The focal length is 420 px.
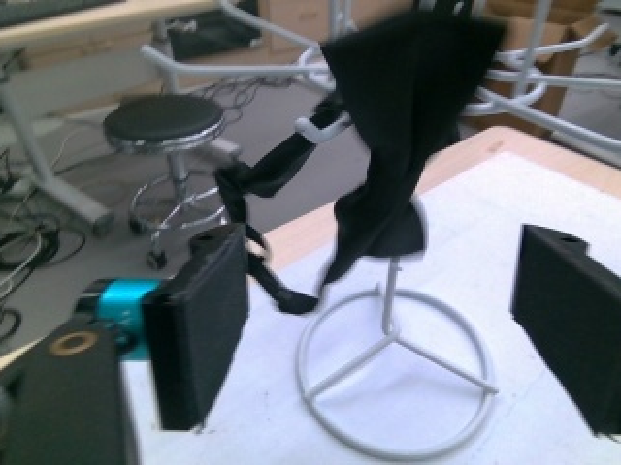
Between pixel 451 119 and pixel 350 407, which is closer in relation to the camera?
pixel 451 119

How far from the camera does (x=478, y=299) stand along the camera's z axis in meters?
0.338

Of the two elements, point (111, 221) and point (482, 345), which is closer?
point (482, 345)

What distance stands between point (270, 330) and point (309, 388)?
5.7 cm

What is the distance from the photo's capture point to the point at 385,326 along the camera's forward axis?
0.914ft

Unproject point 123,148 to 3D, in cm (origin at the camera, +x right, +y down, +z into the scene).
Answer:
(-47.0, -21.4, 109.6)

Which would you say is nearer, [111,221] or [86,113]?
[111,221]

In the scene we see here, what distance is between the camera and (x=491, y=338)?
1.012 ft

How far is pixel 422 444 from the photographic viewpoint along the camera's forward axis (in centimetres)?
25.0

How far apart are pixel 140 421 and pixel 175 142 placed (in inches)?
35.99

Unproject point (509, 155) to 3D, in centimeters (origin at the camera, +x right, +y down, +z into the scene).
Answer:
(25.7, -9.9, 52.5)

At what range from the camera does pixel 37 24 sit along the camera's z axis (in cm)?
106.1

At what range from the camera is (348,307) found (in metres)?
0.337

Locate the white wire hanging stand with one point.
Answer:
(394, 365)

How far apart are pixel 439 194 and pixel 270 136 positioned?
1.662 m

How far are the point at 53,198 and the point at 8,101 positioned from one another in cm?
34.2

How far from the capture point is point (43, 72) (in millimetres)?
1459

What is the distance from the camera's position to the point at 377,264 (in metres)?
0.373
